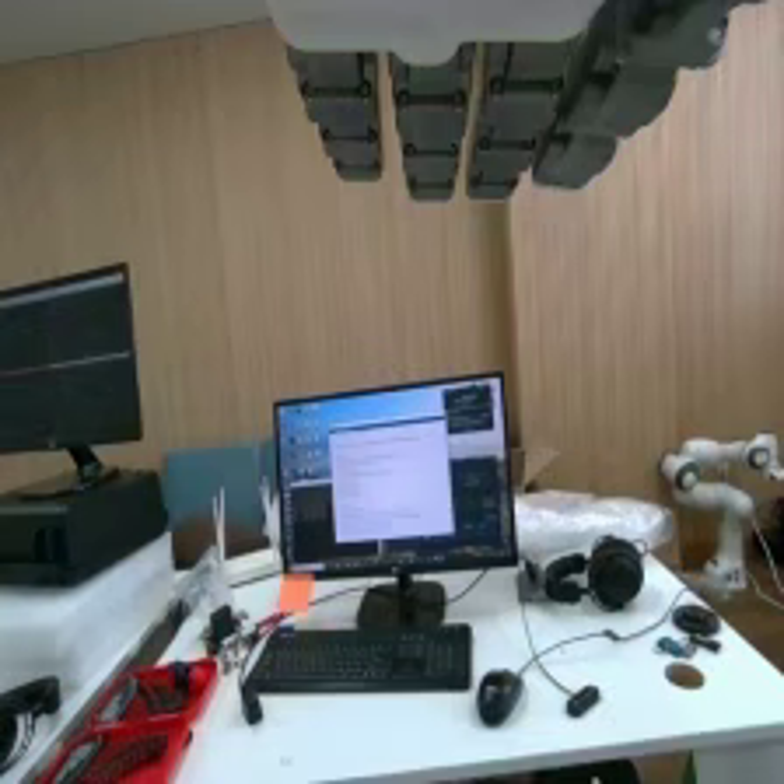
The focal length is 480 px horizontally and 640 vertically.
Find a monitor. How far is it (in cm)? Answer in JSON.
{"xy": [400, 484], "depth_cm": 108.8}
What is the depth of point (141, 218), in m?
2.82
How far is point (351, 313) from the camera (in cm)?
281.4
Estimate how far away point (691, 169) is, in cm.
263.7
